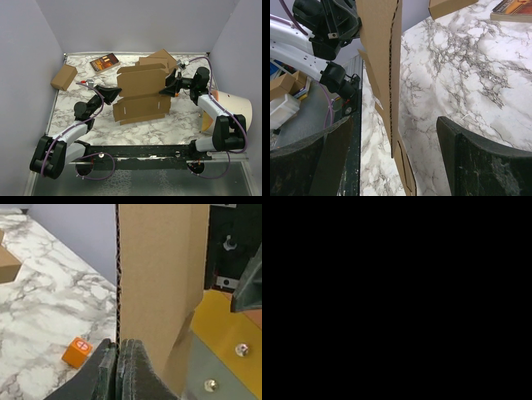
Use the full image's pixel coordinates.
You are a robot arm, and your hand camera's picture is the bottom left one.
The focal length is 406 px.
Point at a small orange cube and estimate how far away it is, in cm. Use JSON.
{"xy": [76, 352], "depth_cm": 56.6}
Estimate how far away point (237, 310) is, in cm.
32.4
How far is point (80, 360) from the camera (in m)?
0.57
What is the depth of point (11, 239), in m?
0.79
